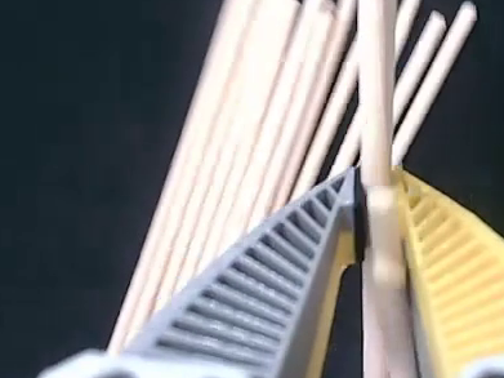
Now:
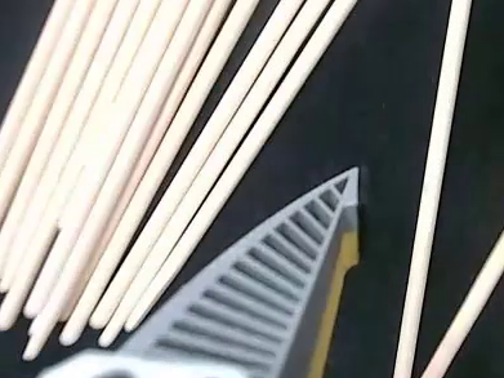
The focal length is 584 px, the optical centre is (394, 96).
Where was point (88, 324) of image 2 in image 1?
out of view
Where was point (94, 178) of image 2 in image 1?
hidden
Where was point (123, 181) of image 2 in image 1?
hidden
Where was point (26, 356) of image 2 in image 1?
out of view
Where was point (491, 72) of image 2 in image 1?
out of view
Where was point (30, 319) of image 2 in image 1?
out of view
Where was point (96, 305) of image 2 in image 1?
out of view
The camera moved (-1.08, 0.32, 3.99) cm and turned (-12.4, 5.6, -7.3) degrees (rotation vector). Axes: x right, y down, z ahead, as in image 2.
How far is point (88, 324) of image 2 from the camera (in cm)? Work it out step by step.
Same point in image 1: out of view, so can't triangulate
Estimated depth ≈ 19.3 cm
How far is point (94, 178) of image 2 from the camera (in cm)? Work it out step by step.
Same point in image 1: hidden, so can't triangulate
Estimated depth ≈ 18.0 cm
